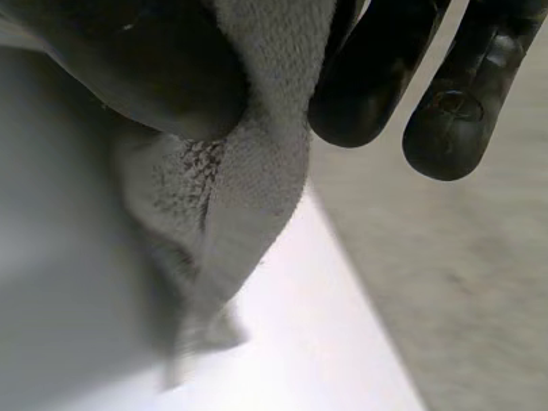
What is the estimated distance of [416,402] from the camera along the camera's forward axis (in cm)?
64.0

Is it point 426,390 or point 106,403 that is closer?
point 106,403

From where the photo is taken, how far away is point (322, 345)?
523 millimetres

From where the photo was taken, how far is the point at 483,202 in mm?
589

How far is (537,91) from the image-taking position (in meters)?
0.547

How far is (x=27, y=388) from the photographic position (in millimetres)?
272

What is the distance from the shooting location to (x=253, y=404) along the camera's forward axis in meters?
0.402

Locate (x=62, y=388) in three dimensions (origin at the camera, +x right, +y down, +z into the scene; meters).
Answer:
(-0.112, 0.097, 0.287)

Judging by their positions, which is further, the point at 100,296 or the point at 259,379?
the point at 259,379

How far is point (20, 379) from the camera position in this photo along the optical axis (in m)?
0.271

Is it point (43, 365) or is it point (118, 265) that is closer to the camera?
point (43, 365)

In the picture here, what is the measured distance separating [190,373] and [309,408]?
5.46 inches

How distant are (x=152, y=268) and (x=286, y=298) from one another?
17.5 cm

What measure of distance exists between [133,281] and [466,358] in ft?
1.441

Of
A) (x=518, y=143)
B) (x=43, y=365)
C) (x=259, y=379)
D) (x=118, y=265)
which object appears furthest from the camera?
(x=518, y=143)

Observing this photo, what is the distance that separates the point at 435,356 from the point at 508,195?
8.32 inches

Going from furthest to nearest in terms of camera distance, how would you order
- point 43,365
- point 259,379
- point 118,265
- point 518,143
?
point 518,143 > point 259,379 > point 118,265 > point 43,365

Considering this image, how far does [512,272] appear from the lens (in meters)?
0.588

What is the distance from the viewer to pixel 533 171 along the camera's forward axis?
0.561 metres

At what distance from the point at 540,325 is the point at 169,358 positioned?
0.426 m

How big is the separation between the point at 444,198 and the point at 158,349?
0.387m

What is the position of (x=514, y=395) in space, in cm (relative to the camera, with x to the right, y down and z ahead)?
(27.2, 21.4, 60.6)

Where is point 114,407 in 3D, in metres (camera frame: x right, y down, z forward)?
(-0.091, 0.115, 0.307)
